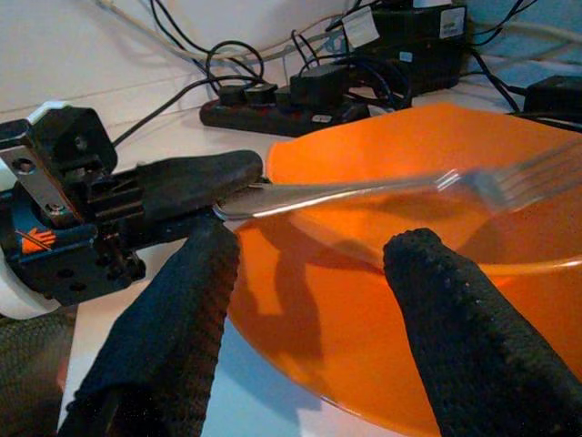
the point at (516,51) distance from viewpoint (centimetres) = 47.5
